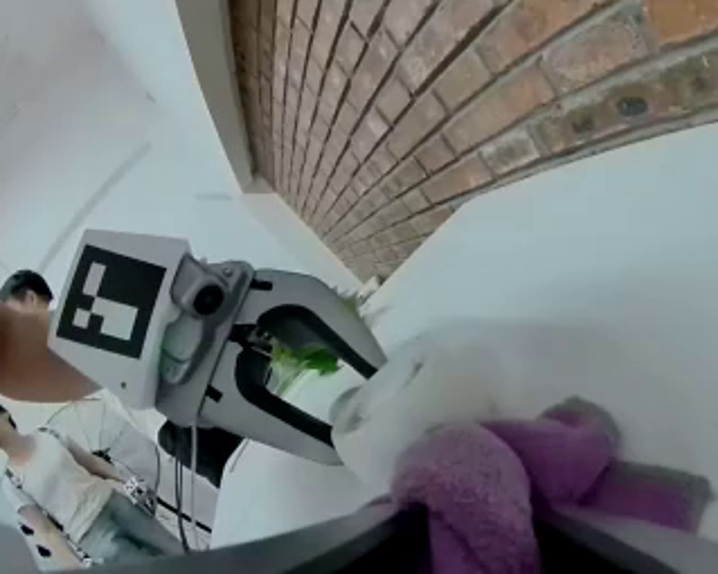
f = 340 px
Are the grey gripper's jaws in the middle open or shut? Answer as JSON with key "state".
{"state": "open"}
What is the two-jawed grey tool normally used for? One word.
gripping
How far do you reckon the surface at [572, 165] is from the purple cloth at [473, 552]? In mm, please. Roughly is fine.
405 mm.
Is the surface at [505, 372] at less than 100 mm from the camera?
No.
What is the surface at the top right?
a brick wall
